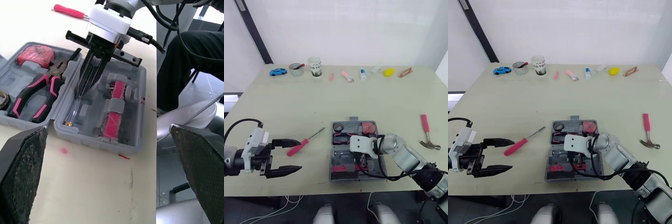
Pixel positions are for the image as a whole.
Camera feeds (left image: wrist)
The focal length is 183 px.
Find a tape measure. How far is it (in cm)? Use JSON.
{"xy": [35, 53], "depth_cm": 33.9}
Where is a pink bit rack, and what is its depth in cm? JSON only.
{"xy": [112, 125], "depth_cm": 25.2}
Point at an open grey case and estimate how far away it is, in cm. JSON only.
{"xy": [97, 140], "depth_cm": 22.9}
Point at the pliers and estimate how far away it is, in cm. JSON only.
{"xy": [52, 95], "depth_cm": 27.5}
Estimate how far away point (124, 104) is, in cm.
27.7
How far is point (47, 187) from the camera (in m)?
0.20
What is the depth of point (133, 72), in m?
0.35
